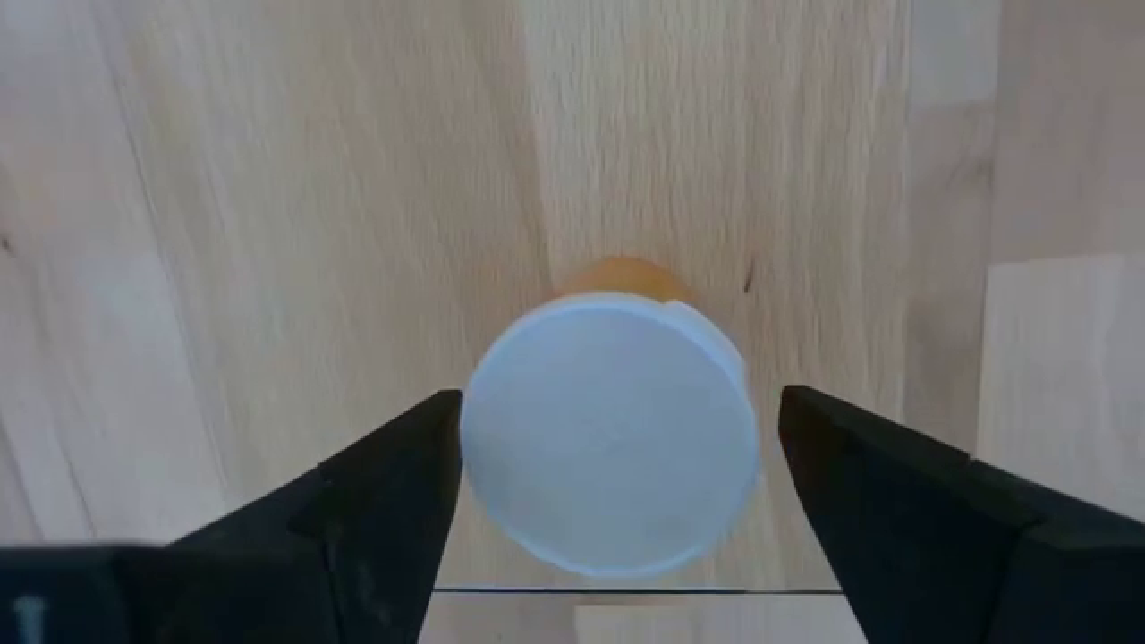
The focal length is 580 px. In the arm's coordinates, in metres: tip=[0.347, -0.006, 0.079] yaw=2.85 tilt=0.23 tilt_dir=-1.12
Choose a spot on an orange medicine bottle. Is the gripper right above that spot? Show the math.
Orange medicine bottle: pixel (609, 439)
Spot straight below the gripper: (629, 419)
Error right in the picture ~ -0.001 m
Error up in the picture ~ 0.005 m (measured parallel to the ground, though from here the point appears below the landing spot)
Picture right, in the arm's axes = (cos(yaw), sin(yaw)) = (cos(2.85), sin(2.85)) = (-0.958, 0.287)
Picture up, in the arm's axes = (-sin(yaw), cos(yaw)) = (-0.287, -0.958)
Move = error right * picture right + error up * picture up = -0.001 * (-0.958, 0.287) + 0.005 * (-0.287, -0.958) = (0.000, -0.005) m
Goal = tip + move = (0.347, -0.006) + (0.000, -0.005) = (0.347, -0.011) m
Distance to move = sqrt(0.000**2 + (-0.005)**2) = 0.005 m
Lined up (within 0.02 m)? 0.005 < 0.02, so yes
